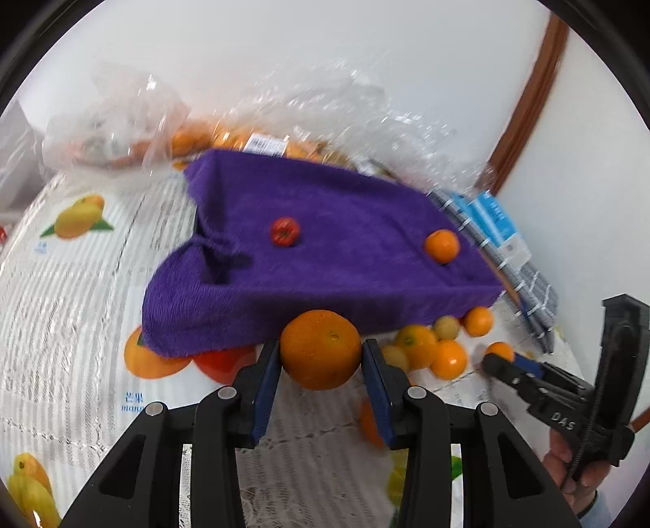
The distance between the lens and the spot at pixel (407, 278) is 9 inches.
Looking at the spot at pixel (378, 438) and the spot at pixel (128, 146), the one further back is the spot at pixel (128, 146).
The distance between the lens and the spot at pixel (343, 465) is 4 inches.
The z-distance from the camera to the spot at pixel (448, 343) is 7 inches.
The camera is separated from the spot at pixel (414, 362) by 6 inches.
